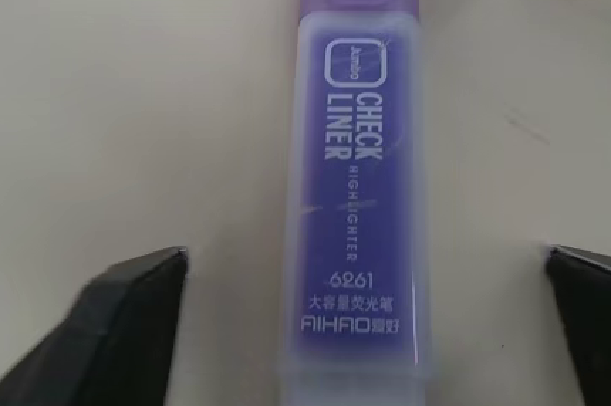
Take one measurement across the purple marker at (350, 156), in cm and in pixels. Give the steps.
True span: about 2.3 cm
Edges: (291, 154), (420, 159)
Apparent span = sqrt((420 - 291)^2 + (159 - 154)^2) = 129 px
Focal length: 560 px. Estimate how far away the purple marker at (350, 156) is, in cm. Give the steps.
Depth = focal length * true span / apparent span = 560 * 2.3 / 129 = 10.0 cm
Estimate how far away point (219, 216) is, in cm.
10.7
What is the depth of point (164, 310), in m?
0.09
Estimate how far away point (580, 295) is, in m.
0.09
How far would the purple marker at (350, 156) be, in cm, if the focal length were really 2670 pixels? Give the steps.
Depth = focal length * true span / apparent span = 2670 * 2.3 / 129 = 47.6 cm
